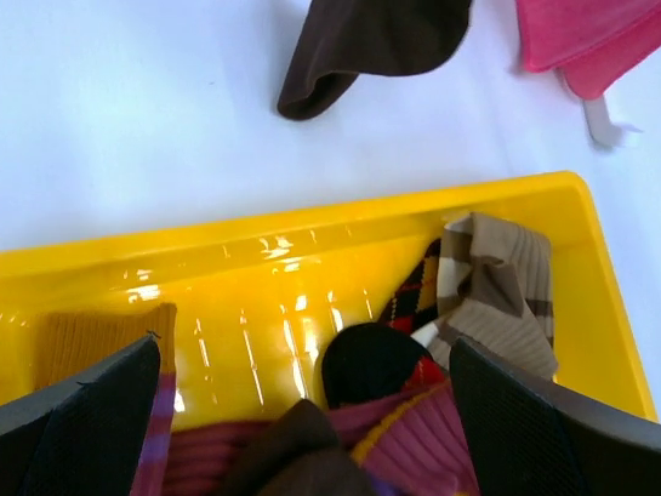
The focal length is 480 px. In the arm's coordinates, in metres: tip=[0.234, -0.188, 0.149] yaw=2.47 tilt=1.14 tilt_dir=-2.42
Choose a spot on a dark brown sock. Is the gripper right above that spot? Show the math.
Dark brown sock: at (387, 36)
Going straight down, the gripper lands at: (220, 372)
Gap right in the picture ≈ 0.051 m
Gap up in the picture ≈ 0.151 m
Picture right, in the arm's axes = (cos(yaw), sin(yaw)) = (cos(2.47), sin(2.47)) = (-0.783, 0.622)
Picture up, in the arm's axes = (-sin(yaw), cos(yaw)) = (-0.622, -0.783)
Move = gap right * picture right + gap up * picture up = 0.051 * (-0.783, 0.622) + 0.151 * (-0.622, -0.783) = (-0.134, -0.087) m
Goal = tip + move = (0.234, -0.188) + (-0.134, -0.087) = (0.100, -0.275) m
Length of the move = sqrt((-0.134)^2 + (-0.087)^2) = 0.160 m
Lined up (within 0.02 m)? 0.160 >= 0.02, so no
